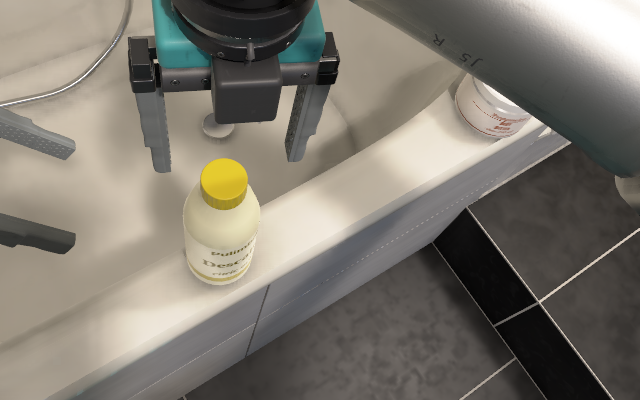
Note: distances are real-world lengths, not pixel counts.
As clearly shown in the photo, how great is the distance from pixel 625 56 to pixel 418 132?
1.790 ft

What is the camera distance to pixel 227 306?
623mm

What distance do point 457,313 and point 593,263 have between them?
0.282 meters

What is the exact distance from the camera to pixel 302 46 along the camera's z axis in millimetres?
295

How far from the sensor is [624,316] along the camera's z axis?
110.3 centimetres

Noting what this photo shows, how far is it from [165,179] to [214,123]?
0.143 m

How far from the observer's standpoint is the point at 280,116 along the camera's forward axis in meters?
1.172

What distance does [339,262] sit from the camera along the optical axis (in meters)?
0.860

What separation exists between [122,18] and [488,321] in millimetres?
928

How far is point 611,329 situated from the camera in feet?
3.567

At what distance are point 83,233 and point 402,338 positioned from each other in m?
0.637

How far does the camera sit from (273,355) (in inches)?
45.41

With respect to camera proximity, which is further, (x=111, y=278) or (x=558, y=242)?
(x=558, y=242)

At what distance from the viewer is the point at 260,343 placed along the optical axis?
1.100 meters

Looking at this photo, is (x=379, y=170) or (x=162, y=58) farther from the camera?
(x=379, y=170)

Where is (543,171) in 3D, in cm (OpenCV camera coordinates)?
(44.7, -5.7, 120.6)

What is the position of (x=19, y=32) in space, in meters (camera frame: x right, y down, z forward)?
(-0.524, -0.292, 1.052)

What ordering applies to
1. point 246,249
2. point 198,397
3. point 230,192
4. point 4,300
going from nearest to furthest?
point 230,192 → point 246,249 → point 4,300 → point 198,397

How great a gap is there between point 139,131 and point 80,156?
4.41 inches

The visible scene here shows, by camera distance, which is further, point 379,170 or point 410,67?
point 410,67

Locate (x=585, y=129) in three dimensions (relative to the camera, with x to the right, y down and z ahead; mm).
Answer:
(91, -24, 207)

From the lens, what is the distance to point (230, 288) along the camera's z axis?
612 mm

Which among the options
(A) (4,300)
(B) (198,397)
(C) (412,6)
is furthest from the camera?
(B) (198,397)
